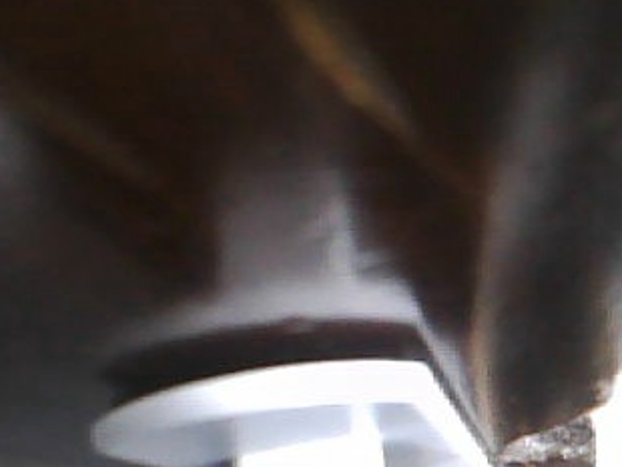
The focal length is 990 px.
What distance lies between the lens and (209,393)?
82mm

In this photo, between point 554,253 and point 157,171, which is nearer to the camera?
point 157,171

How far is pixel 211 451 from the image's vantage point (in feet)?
0.295

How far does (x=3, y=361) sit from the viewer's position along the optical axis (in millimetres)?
83

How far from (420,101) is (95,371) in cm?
4.2

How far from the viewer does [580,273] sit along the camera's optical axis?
0.088 m

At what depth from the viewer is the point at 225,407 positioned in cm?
8.1

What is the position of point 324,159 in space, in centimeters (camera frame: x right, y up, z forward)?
(0.1, 0.5, 6.3)

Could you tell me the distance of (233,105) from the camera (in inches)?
2.24

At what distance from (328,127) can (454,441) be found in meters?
0.061

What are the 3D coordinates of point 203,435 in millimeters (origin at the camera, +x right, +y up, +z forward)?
(-9, -18, 85)

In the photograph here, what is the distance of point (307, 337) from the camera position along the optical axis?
0.280 ft

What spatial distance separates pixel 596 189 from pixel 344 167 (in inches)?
0.89

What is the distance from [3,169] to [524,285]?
1.84 inches

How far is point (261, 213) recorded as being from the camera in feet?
0.218

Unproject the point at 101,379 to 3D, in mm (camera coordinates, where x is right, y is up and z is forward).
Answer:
(-19, -13, 89)

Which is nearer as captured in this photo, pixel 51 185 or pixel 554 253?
pixel 51 185

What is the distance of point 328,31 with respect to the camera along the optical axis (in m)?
0.054

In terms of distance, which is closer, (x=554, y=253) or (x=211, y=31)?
(x=211, y=31)

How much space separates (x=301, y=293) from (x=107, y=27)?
0.032 m
